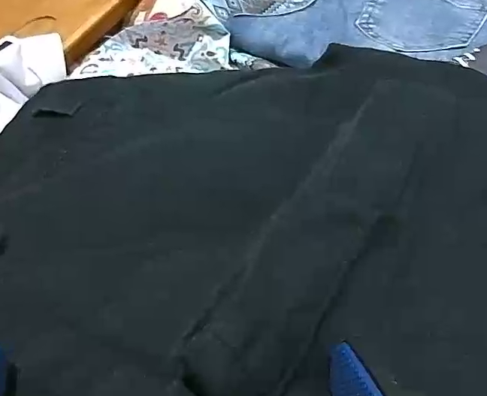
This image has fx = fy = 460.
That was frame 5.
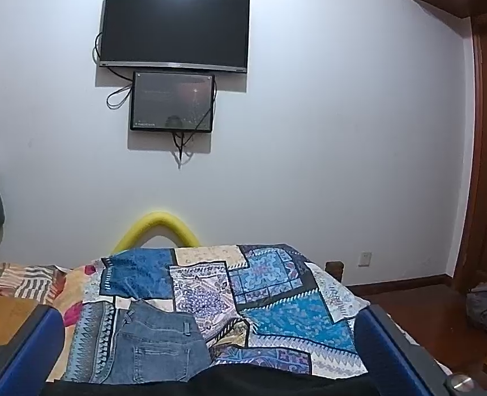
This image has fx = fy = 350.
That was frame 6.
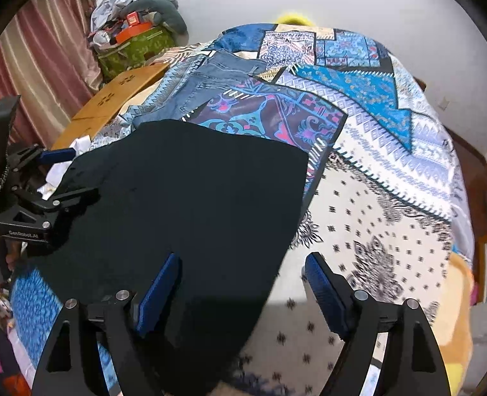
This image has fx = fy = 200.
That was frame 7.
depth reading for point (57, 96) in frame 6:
1502 mm
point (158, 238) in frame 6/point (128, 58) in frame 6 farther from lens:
point (158, 238) in frame 6
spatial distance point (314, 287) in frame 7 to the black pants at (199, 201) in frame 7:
102 mm
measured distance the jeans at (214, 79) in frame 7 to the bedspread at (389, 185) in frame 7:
439 mm
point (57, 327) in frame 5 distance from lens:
130 mm
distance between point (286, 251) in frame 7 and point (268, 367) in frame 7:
81 mm
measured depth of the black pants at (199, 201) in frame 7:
149 mm
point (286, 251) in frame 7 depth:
134 mm
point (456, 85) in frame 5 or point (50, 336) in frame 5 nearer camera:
point (50, 336) in frame 5
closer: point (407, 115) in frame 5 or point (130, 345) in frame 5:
point (130, 345) in frame 5
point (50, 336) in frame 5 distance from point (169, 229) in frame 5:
56 mm
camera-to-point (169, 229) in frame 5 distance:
162 mm
